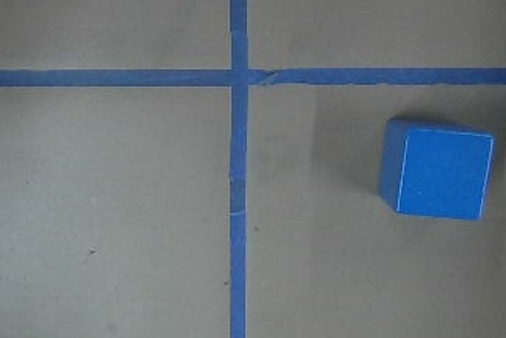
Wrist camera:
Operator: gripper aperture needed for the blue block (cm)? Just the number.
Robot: 6.0
